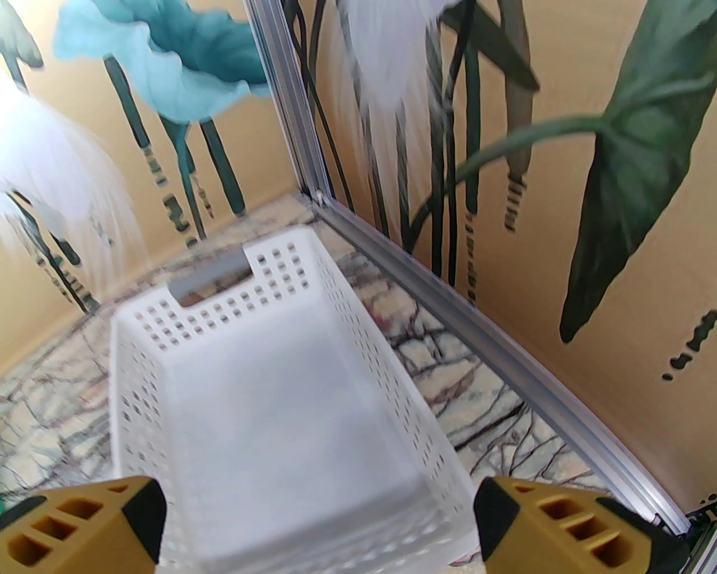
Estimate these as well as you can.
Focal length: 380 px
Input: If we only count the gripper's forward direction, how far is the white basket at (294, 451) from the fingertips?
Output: 13.4 centimeters.
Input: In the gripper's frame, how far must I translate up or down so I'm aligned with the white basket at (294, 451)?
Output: Down 15.9 centimeters.
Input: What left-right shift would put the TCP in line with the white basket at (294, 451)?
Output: Left 2.5 centimeters.
